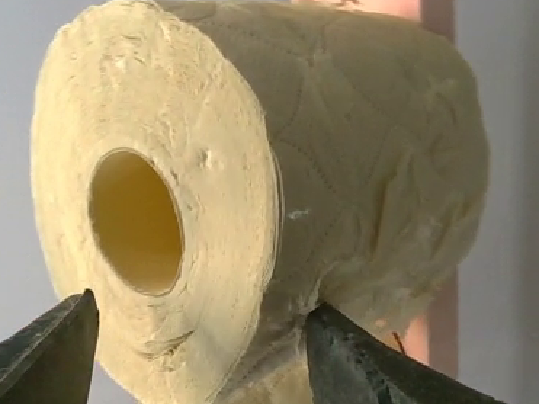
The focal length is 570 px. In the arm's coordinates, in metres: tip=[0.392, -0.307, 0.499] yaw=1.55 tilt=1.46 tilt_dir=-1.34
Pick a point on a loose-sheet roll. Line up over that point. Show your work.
Loose-sheet roll: pixel (244, 205)
Going straight down, the gripper lands at: (198, 309)
Offset right in the image ~ -0.015 m (as if seen from straight overhead; perspective puts the point's pixel right of the landing spot)
Offset up in the image ~ 0.029 m
Image right, in the arm's axes = (cos(yaw), sin(yaw)) = (cos(1.55), sin(1.55)) = (0.021, 1.000)
Image up, in the arm's axes = (-sin(yaw), cos(yaw)) = (-1.000, 0.021)
Move = offset right * image right + offset up * image up = -0.015 * (0.021, 1.000) + 0.029 * (-1.000, 0.021) = (-0.029, -0.014) m
New position = tip + move = (0.392, -0.307) + (-0.029, -0.014) = (0.363, -0.321) m
Distance to move = sqrt((-0.029)**2 + (-0.014)**2) = 0.032 m
Lined up already (within 0.02 m)? 0.032 >= 0.02, so no
